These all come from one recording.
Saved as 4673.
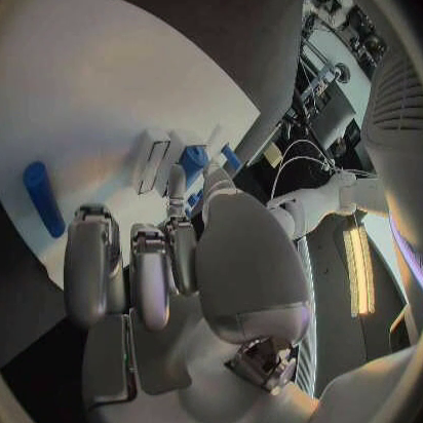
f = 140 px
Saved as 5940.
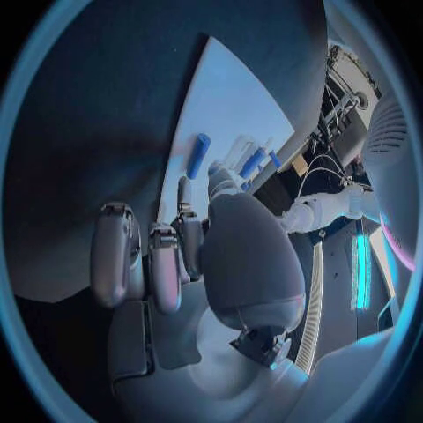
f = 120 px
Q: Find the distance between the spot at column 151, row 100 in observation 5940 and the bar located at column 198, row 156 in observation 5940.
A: about 6.5cm
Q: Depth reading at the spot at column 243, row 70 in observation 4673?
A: about 12.8cm
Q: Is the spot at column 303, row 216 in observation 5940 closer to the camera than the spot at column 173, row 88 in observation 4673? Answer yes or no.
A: no
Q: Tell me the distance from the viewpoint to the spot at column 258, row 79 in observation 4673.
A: about 16.8cm
